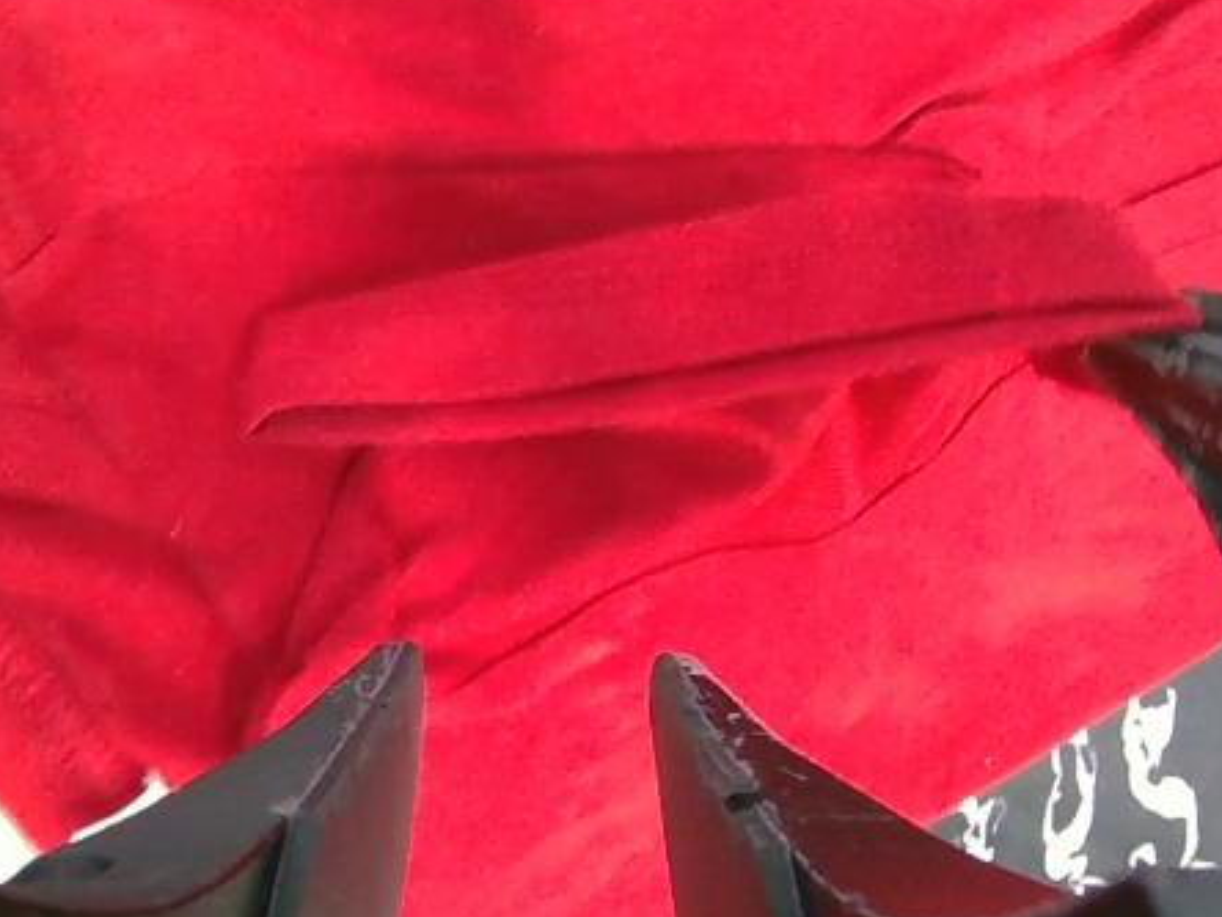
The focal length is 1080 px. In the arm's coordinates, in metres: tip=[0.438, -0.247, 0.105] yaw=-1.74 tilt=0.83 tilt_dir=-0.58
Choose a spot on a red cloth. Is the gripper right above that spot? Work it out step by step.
Red cloth: at (535, 276)
Going straight down, the gripper lands at: (394, 598)
Gap right in the picture ≈ 0.019 m
Gap up in the picture ≈ 0.061 m
Picture right, in the arm's axes = (cos(yaw), sin(yaw)) = (cos(-1.74), sin(-1.74)) = (-0.168, -0.986)
Picture up, in the arm's axes = (-sin(yaw), cos(yaw)) = (0.986, -0.168)
Move = gap right × picture right + gap up × picture up = 0.019 × (-0.168, -0.986) + 0.061 × (0.986, -0.168) = (0.057, -0.029) m
New position = tip + move = (0.438, -0.247) + (0.057, -0.029) = (0.495, -0.276) m
Length of the move = √(0.057² + (-0.029)²) = 0.064 m
Lined up (within 0.02 m)? 0.064 ≥ 0.02, so no
